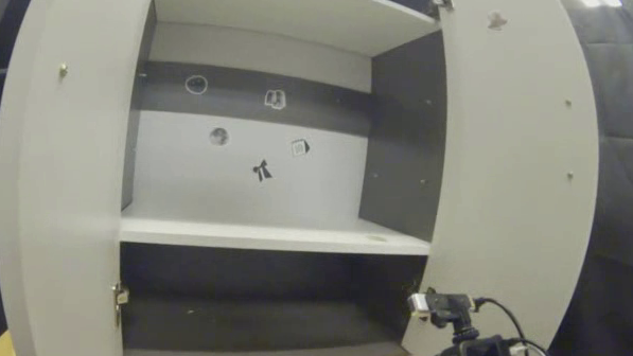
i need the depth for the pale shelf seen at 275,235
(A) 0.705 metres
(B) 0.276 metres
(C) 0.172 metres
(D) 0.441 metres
(D) 0.441 metres
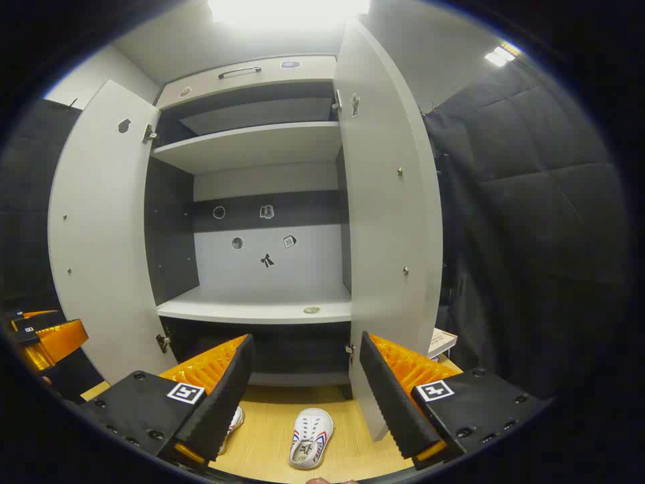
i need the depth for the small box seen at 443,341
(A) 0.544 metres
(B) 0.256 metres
(A) 0.544 metres
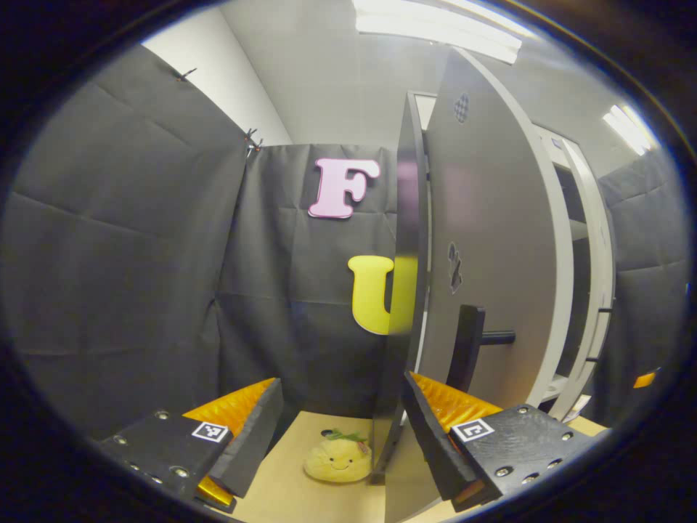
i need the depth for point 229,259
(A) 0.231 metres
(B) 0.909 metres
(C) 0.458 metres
(B) 0.909 metres
